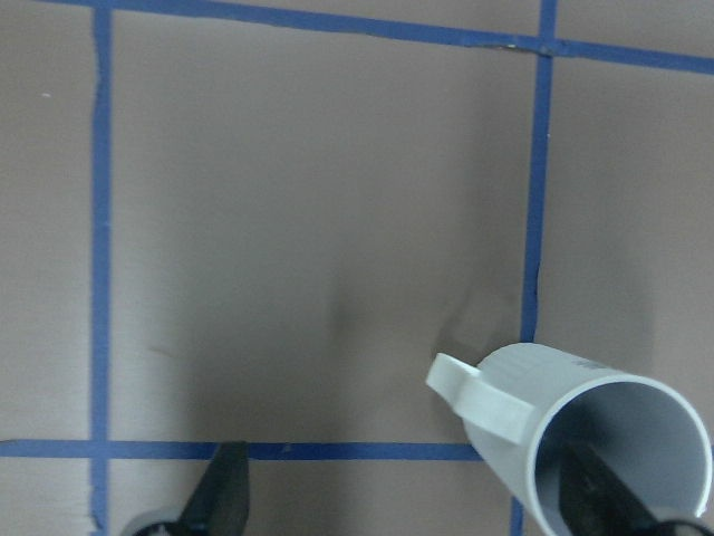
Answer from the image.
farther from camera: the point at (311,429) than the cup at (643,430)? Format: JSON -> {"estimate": true}
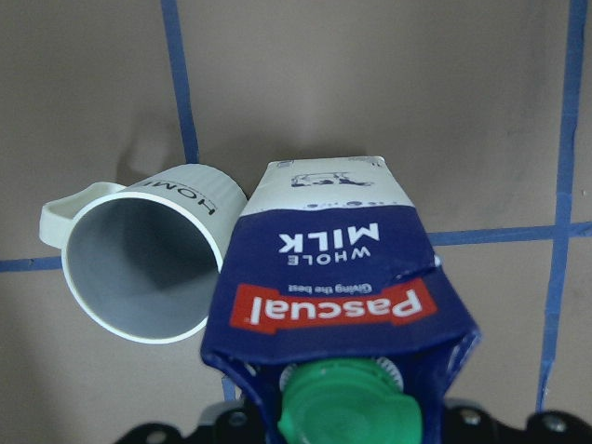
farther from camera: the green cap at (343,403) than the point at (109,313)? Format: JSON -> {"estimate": false}
